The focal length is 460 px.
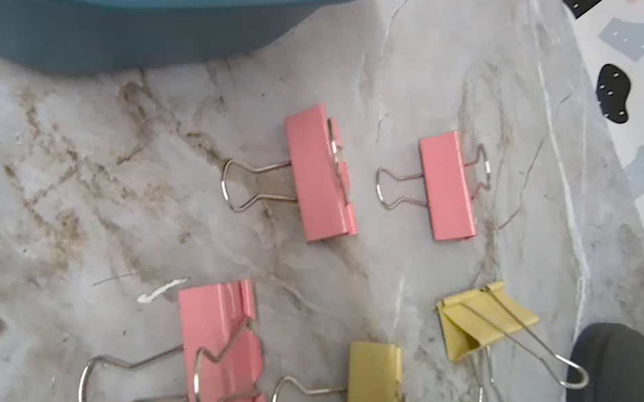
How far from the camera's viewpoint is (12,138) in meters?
0.13

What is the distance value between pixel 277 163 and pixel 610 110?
1.233 feet

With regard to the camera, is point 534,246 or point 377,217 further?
point 534,246

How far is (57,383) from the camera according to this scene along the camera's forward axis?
130mm

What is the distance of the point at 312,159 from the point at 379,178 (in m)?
0.05

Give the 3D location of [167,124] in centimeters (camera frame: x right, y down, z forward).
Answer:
(-5.9, -2.7, 16.7)

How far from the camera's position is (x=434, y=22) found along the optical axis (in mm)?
288

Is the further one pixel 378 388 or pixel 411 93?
pixel 411 93

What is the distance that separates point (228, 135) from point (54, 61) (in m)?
0.07

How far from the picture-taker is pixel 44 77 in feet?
0.47

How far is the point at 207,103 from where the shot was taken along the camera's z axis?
179 millimetres

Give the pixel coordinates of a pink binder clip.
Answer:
[222, 371]

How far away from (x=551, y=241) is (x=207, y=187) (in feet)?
0.79

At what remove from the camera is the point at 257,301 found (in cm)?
17.7

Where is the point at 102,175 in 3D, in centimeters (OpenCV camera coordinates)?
(-7.5, -0.8, 14.8)

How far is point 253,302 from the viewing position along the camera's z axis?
166 millimetres

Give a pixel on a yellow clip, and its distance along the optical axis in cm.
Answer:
(375,385), 18.6 cm

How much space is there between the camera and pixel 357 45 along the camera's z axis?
0.24 m

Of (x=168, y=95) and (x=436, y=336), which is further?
(x=436, y=336)
